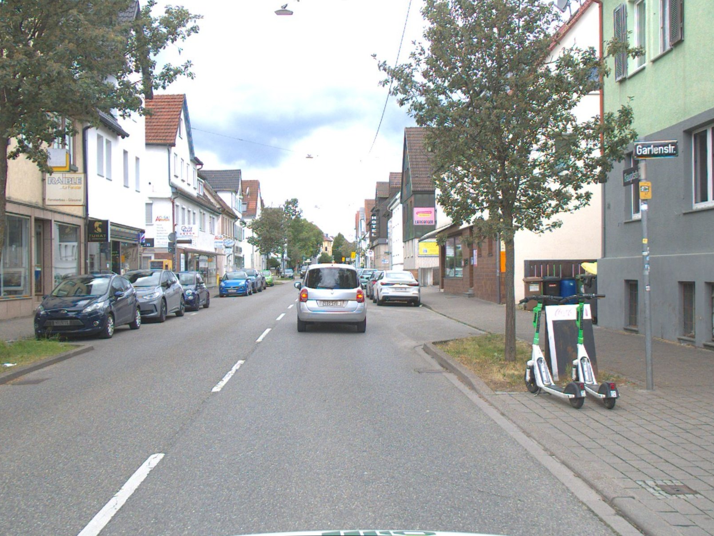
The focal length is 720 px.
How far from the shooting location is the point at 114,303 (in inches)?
669

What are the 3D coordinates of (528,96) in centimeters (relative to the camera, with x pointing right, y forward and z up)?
(259, 1095, 247)

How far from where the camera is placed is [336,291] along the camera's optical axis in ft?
54.0

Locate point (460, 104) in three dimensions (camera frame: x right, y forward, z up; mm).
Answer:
(1703, 11867, 2554)

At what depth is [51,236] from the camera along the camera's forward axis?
23942 millimetres

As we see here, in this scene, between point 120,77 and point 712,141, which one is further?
point 712,141

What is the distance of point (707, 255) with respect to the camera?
12.7 m

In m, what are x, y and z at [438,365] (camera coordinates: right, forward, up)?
(1.34, 11.84, -1.52)

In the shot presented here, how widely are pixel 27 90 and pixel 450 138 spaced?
6.64m

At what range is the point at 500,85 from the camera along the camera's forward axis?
37.6 feet

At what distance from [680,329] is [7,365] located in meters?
12.0

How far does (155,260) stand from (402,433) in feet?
124

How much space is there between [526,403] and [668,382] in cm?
241

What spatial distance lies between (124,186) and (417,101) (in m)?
22.8

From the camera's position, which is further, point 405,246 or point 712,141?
point 405,246

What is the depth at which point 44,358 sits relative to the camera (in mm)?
12322

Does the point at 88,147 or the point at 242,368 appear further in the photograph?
the point at 88,147

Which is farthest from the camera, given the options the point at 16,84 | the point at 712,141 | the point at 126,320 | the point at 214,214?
the point at 214,214

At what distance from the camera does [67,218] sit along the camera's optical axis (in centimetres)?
2520

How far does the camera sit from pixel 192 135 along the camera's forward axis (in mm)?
47413

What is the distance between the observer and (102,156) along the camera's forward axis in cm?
2901

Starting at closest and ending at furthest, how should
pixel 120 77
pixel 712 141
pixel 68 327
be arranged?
pixel 120 77, pixel 712 141, pixel 68 327

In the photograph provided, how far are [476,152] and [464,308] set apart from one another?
15.4 m
